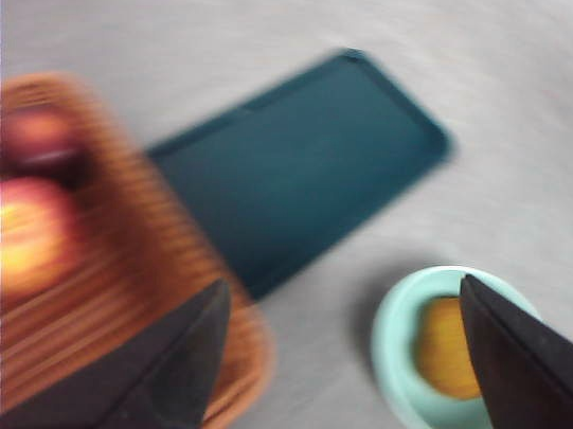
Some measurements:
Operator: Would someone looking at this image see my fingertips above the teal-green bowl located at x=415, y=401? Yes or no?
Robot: Yes.
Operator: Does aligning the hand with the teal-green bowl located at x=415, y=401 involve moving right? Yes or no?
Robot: Yes.
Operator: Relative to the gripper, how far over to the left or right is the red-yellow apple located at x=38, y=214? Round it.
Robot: 19cm left to line up with the red-yellow apple located at x=38, y=214.
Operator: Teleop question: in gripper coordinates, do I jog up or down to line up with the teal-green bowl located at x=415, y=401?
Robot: For pointing at the teal-green bowl located at x=415, y=401, the required vertical shift in the gripper frame is down.
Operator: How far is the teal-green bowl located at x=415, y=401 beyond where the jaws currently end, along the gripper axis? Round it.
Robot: 17cm forward.
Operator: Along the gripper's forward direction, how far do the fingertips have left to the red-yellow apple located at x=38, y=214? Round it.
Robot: It's 17cm.
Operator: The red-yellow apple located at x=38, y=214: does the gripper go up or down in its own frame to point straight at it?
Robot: In gripper coordinates, pointing straight at the red-yellow apple located at x=38, y=214 requires the gripper to move down.
